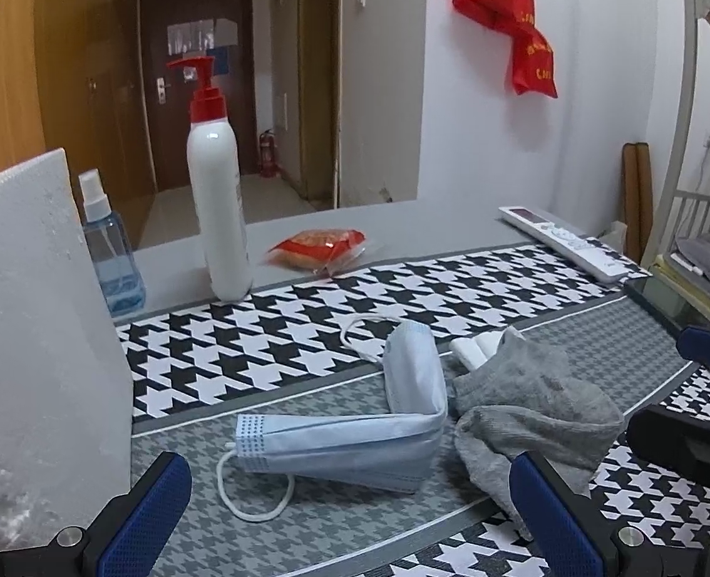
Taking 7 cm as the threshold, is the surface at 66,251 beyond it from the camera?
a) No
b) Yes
b) Yes

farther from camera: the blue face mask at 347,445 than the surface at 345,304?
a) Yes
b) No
b) No

